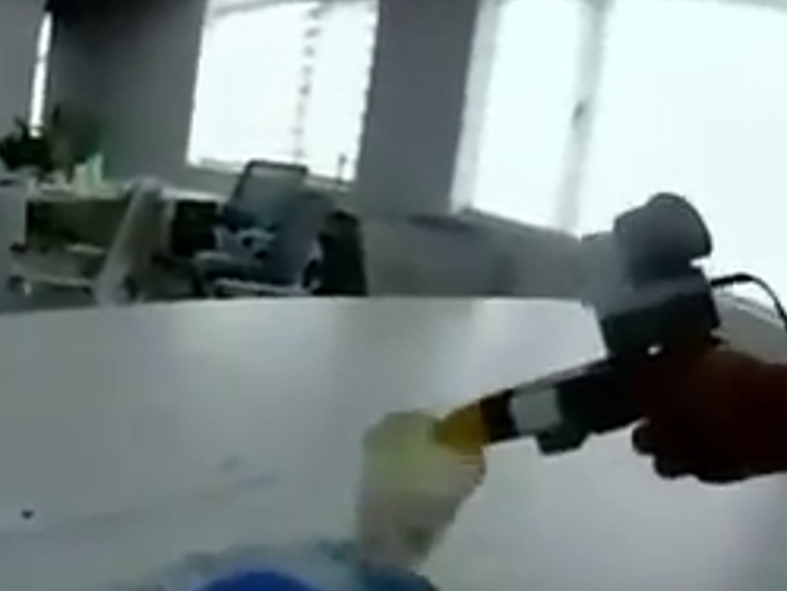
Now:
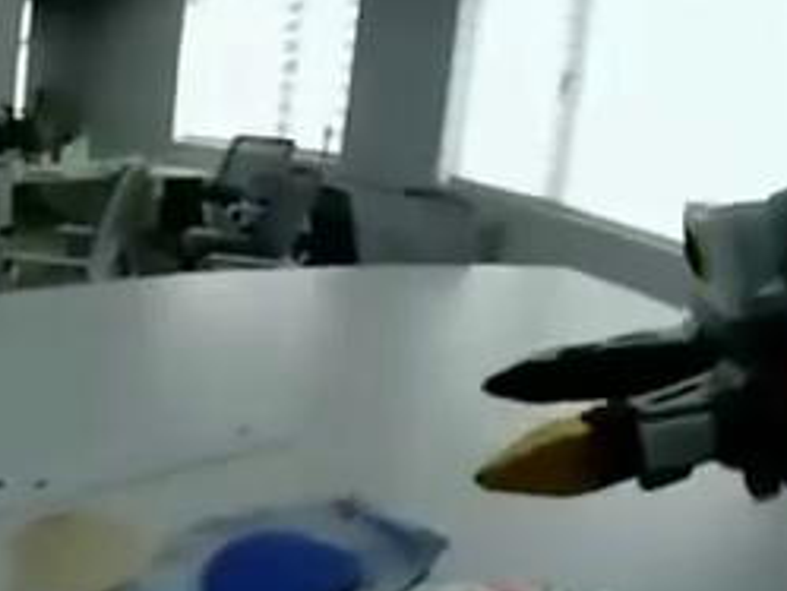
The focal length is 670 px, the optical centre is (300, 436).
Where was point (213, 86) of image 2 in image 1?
[229, 110]
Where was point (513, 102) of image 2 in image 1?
[526, 132]
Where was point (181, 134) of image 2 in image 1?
[197, 157]
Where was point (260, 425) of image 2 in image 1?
[254, 461]
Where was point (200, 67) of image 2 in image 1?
[217, 91]
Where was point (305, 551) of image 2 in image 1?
out of view
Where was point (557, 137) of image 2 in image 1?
[570, 168]
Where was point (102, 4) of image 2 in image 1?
[120, 25]
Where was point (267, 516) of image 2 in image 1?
[251, 556]
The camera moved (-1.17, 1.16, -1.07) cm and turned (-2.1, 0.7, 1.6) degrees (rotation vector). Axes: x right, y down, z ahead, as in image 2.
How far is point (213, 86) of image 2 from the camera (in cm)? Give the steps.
In image 1: (229, 110)
Lens distortion: too large to triangulate
Depth by eye ≈ 412.3 cm
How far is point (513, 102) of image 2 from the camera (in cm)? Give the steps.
In image 1: (526, 132)
Lens distortion: too large to triangulate
Depth by eye ≈ 255.9 cm
